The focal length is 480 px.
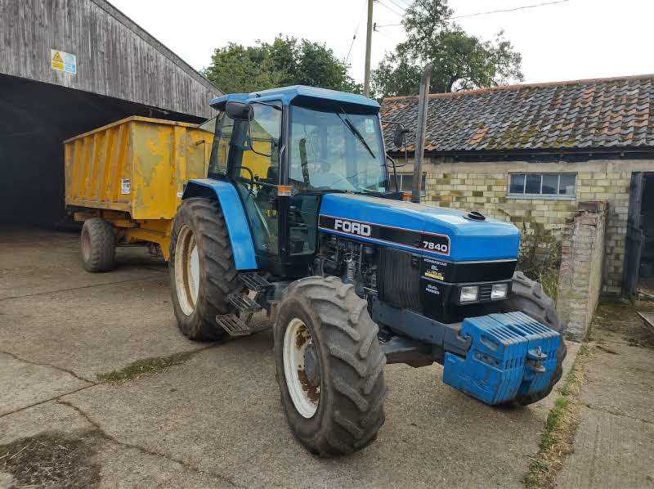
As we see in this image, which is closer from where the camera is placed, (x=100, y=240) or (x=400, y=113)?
(x=100, y=240)

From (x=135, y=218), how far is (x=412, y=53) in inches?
927

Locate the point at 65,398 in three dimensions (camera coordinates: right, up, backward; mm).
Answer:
(-1927, -1139, -3561)

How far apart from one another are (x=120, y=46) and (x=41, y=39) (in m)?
1.67

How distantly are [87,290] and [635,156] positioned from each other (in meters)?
9.56

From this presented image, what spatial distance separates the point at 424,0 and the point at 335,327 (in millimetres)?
27793

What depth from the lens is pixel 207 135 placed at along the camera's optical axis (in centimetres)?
796

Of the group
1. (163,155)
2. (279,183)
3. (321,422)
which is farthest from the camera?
(163,155)

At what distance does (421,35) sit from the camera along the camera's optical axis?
87.2 ft

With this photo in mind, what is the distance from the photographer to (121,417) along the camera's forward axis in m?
3.32

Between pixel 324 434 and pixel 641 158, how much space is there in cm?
874

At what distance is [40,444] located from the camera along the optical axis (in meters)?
2.96

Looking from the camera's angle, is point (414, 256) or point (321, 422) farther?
point (414, 256)

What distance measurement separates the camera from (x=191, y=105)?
39.2ft

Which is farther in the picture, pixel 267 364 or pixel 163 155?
pixel 163 155

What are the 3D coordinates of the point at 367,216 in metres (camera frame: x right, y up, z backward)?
(0.29, 0.20, -3.53)

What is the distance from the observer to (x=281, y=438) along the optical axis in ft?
10.3

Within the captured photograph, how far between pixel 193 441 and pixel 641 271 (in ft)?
38.1

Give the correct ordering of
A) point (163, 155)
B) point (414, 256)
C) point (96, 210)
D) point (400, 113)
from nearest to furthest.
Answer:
point (414, 256), point (163, 155), point (96, 210), point (400, 113)

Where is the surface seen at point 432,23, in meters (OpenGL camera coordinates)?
(5.78, 12.10, -26.36)

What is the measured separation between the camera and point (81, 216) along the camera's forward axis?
9273 millimetres

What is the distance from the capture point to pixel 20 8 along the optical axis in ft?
27.8

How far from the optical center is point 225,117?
16.4 feet
